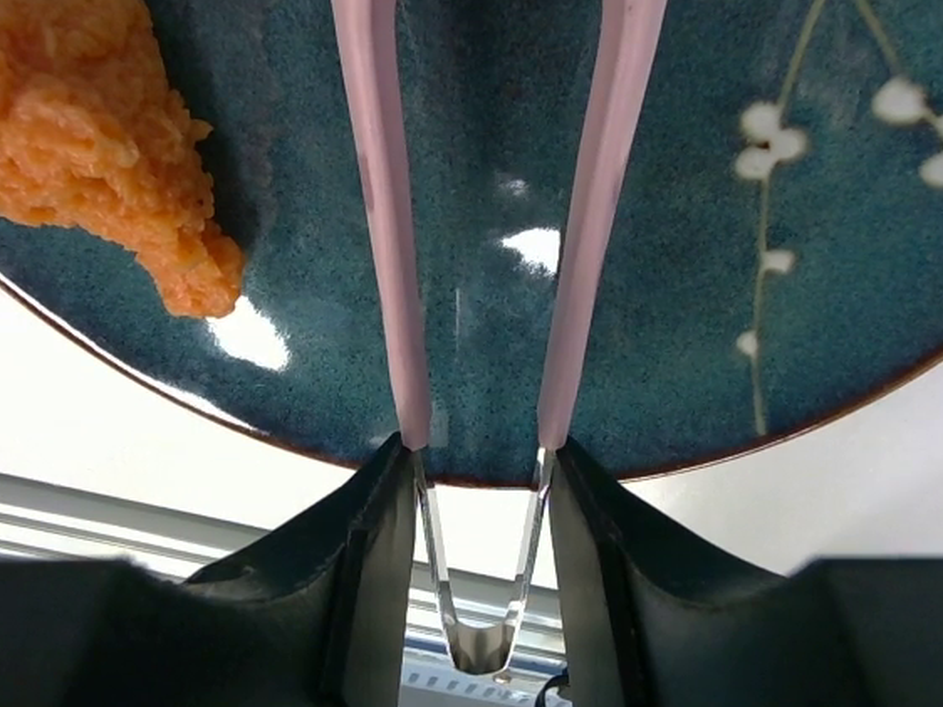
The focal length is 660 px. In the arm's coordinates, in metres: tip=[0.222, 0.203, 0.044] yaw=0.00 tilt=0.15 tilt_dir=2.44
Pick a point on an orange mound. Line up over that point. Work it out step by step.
Orange mound: at (71, 133)
Going straight down, the gripper lands at: (492, 382)
Error right in the image ≈ -0.054 m
Error up in the image ≈ 0.078 m
Image right, in the arm's axes = (cos(yaw), sin(yaw)) = (cos(0.00), sin(0.00)) = (1.000, 0.000)
Image up, in the arm's axes = (-sin(yaw), cos(yaw)) = (0.000, 1.000)
Move = error right × image right + error up × image up = -0.054 × (1.000, 0.000) + 0.078 × (0.000, 1.000) = (-0.054, 0.078) m
Goal = tip + move = (0.222, 0.203) + (-0.054, 0.078) = (0.168, 0.281) m
Distance to move = √((-0.054)² + 0.078²) = 0.095 m
Lined up before the move (within 0.02 m)? 0.095 ≥ 0.02, so no
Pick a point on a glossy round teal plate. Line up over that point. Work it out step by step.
Glossy round teal plate: at (812, 256)
Going straight down, the gripper lands at: (492, 382)
Error right in the image ≈ 0.064 m
Error up in the image ≈ 0.042 m
Image right, in the arm's axes = (cos(yaw), sin(yaw)) = (cos(0.00), sin(0.00)) = (1.000, 0.000)
Image up, in the arm's axes = (-sin(yaw), cos(yaw)) = (0.000, 1.000)
Move = error right × image right + error up × image up = 0.064 × (1.000, 0.000) + 0.042 × (0.000, 1.000) = (0.064, 0.042) m
Goal = tip + move = (0.222, 0.203) + (0.064, 0.042) = (0.286, 0.245) m
Distance to move = √(0.064² + 0.042²) = 0.077 m
Lined up before the move (within 0.02 m)? 0.077 ≥ 0.02, so no
